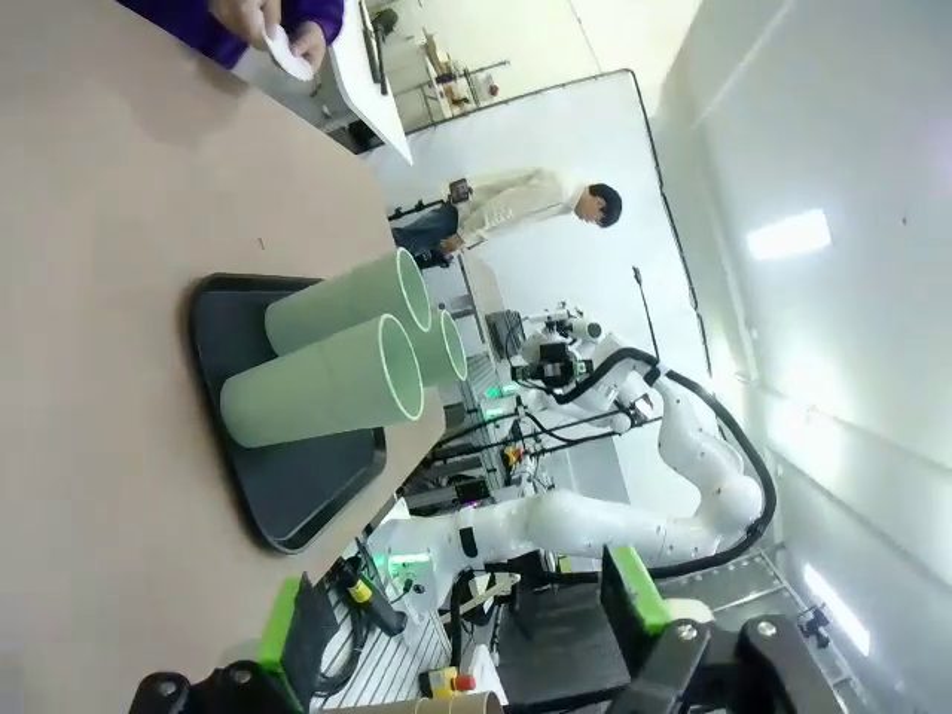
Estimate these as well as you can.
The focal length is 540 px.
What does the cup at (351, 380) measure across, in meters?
0.071m
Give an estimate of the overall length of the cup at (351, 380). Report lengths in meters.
0.169m
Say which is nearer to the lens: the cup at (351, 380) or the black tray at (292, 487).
the cup
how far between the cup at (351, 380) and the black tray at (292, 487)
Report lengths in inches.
6.9in
